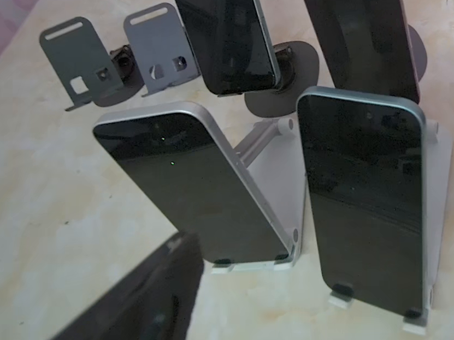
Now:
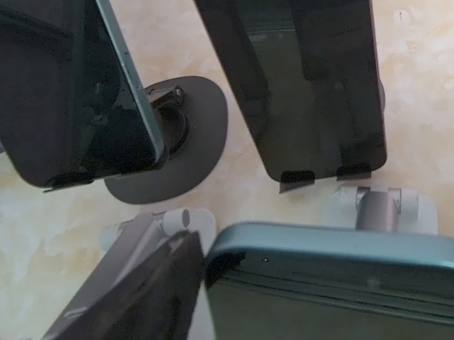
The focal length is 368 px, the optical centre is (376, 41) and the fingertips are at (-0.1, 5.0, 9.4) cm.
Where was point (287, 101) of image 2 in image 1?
[361, 66]
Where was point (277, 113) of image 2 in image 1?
[354, 73]
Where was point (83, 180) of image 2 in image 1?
[238, 92]
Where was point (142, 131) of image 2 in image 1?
[270, 67]
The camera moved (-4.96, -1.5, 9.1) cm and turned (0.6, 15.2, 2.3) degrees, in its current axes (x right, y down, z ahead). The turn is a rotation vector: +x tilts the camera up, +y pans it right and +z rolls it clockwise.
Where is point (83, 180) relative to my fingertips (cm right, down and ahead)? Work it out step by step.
Match in image 1: (238, 92)
Lens distortion: small
Corrected for the turn = (238, 92) rotated by (-0.6, -15.2, -2.3) degrees = (113, 113)
Parallax in y = 113 - 180 = -67 px
Pixels from centre = 113 - 41 = 72 px
Depth = (focal length × move down - pixels from centre × move ahead) / parallax = (368 × (-1.5) - 72 × 9.1) / (-67) = (-552 - 655.2) / (-67) = -1207.2 / (-67) = 18.0 cm
Right of the camera ≈ -14.4 cm
Down from the camera ≈ 6.4 cm
From the fingertips = (right, down, depth) - fingertips = (-14.4, 6.4, 18.0) - (-0.1, 5.0, 9.4) = (-14.3, 1.4, 8.6) cm
If I closed now, would that point be between the fingertips? no
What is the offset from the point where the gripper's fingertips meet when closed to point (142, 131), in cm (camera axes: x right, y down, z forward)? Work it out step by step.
Match in image 1: (270, 67)
Lens distortion: small
Corrected for the turn = (270, 67) rotated by (-0.6, -15.2, -2.3) degrees = (154, 81)
Parallax in y = 81 - 131 = -50 px
Pixels from centre = 81 - 41 = 40 px
Depth = (focal length × move down - pixels from centre × move ahead) / parallax = (368 × (-1.5) - 40 × 9.1) / (-50) = (-552 - 364) / (-50) = -916 / (-50) = 18.3 cm
Right of the camera ≈ -11.7 cm
Down from the camera ≈ 4.2 cm
From the fingertips = (right, down, depth) - fingertips = (-11.7, 4.2, 18.3) - (-0.1, 5.0, 9.4) = (-11.6, -0.8, 8.9) cm
If I closed now, would that point be between the fingertips? no
